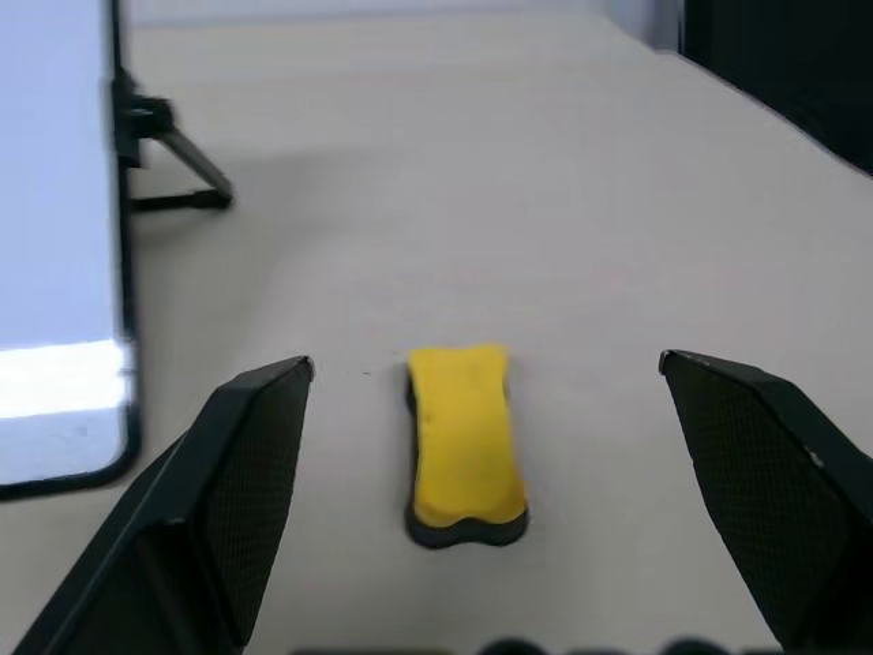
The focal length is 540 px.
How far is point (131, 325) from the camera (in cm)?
18.1
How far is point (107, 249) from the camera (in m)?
0.188
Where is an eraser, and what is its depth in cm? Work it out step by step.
Pixel: (464, 440)
Edge pixels: (413, 448), (511, 444)
Apparent size = √((511 − 413)² + (448 − 444)²) = 98 px
Physical size ≈ 3.3 cm
Depth = focal length × physical size / apparent size = 540 × 3.3 / 98 = 18.2 cm
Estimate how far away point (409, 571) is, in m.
0.163
